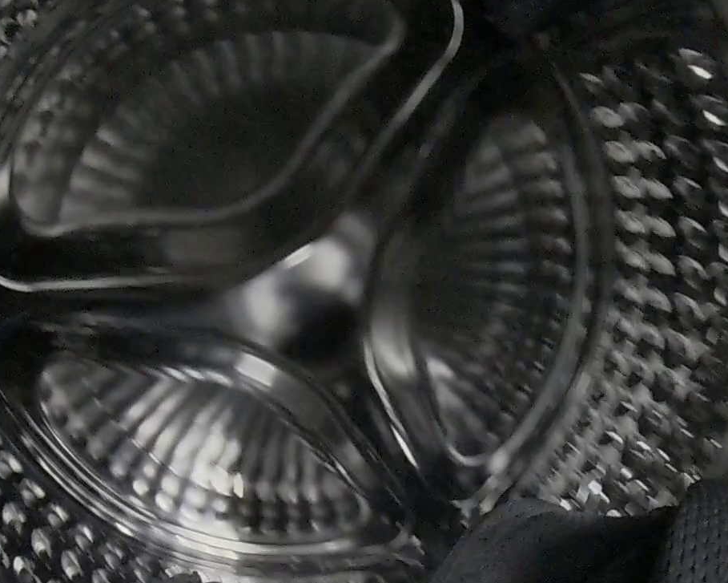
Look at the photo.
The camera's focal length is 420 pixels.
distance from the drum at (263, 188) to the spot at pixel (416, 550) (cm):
32.0
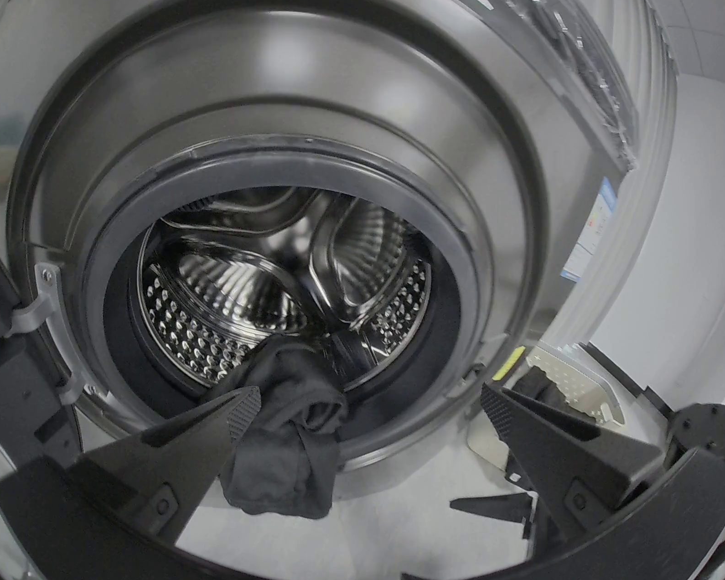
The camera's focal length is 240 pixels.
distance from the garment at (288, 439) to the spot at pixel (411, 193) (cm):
28.8
